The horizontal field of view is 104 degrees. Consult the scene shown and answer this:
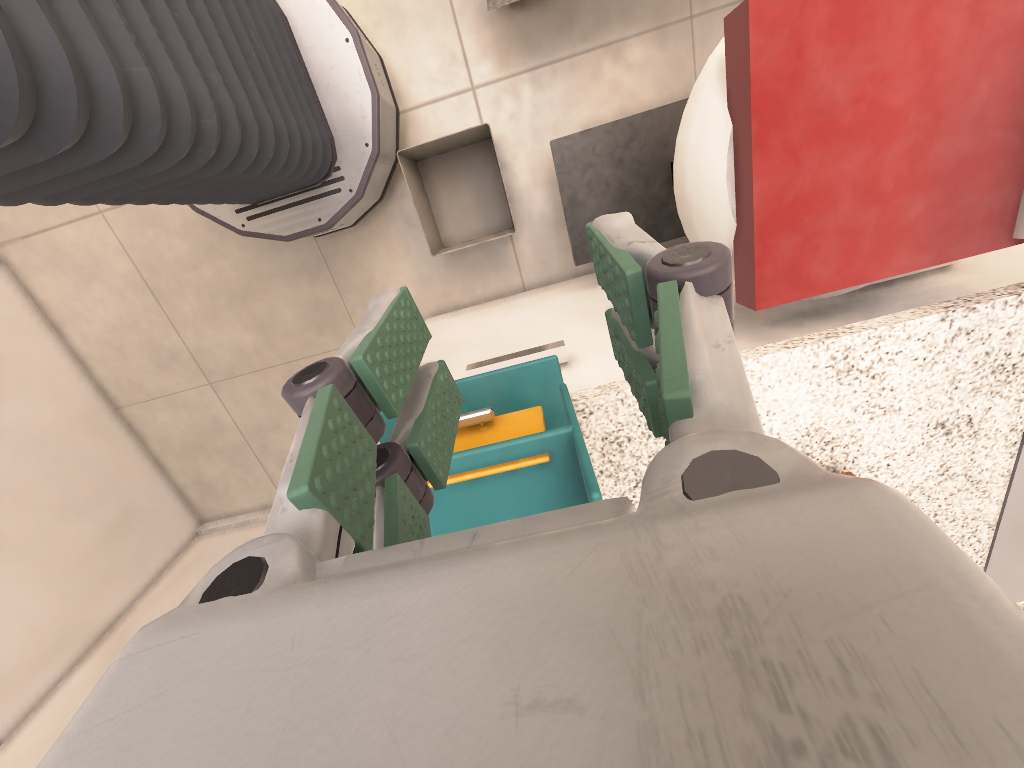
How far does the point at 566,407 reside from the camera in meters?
0.374

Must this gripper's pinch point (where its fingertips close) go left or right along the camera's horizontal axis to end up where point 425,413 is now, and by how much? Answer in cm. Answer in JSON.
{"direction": "left", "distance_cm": 2.8}

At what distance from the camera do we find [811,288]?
50.5 cm

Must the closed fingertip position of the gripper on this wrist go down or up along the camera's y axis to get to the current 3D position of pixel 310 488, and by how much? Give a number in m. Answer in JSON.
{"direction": "down", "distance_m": 0.028}

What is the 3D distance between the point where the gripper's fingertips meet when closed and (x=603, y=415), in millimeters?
435

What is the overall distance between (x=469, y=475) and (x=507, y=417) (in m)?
0.093

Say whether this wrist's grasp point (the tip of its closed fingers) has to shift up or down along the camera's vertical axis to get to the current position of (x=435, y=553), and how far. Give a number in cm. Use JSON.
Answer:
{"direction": "down", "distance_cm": 3.2}

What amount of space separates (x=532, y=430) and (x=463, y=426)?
2.99 inches

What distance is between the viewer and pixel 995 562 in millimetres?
655

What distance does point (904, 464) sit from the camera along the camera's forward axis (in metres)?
0.580

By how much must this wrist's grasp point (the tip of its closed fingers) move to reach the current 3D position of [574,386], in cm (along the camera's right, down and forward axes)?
(9.5, 1.6, 49.2)

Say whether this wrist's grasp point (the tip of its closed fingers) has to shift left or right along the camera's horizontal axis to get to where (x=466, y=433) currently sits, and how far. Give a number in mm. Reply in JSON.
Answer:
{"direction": "left", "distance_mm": 49}

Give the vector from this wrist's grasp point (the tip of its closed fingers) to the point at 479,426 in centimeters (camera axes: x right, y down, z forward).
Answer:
(-3.6, 5.7, 29.6)

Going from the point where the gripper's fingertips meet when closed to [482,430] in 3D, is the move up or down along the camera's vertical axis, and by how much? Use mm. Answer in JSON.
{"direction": "down", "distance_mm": 60}

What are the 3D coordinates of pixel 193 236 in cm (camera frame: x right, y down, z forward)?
(-100.5, -46.5, 127.0)

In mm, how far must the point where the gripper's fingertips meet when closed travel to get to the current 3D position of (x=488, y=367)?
580

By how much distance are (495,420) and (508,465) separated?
8.6cm

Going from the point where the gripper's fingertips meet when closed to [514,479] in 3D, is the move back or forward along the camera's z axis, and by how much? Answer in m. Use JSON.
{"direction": "forward", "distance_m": 0.231}

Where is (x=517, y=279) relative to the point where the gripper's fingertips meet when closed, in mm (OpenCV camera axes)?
(16, -333, 1204)

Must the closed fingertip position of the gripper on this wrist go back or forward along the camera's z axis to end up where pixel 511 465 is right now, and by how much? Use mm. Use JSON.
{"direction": "forward", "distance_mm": 219}
